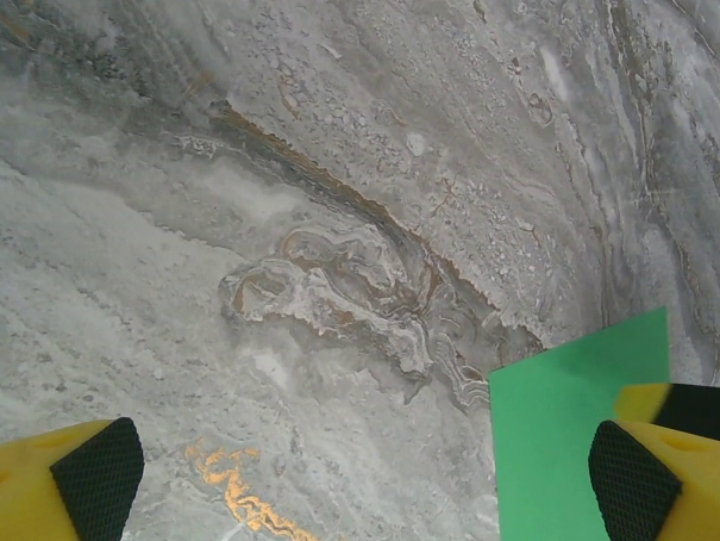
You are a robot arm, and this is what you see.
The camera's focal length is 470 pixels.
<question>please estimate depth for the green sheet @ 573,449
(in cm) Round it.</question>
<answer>~28 centimeters</answer>
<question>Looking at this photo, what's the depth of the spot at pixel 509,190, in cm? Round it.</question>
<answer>~25 centimeters</answer>
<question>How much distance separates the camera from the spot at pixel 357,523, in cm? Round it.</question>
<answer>~20 centimeters</answer>
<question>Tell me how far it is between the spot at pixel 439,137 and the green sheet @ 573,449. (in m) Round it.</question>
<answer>~0.20 meters</answer>
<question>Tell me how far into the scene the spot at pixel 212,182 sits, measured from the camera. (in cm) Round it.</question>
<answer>~16 centimeters</answer>
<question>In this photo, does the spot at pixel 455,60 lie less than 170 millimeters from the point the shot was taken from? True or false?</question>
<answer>false</answer>
